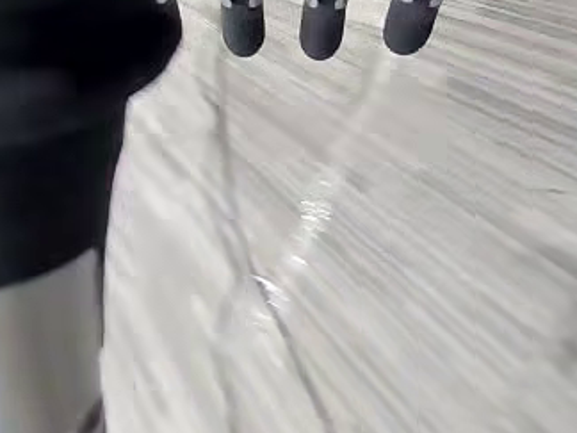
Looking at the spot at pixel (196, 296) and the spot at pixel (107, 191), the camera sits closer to the spot at pixel (107, 191).
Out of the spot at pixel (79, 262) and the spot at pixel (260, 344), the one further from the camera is the spot at pixel (260, 344).
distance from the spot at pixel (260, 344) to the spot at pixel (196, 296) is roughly 15.7 cm
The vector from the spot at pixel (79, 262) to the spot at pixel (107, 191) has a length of 1.1 cm.
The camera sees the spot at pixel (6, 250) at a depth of 6.7 cm.
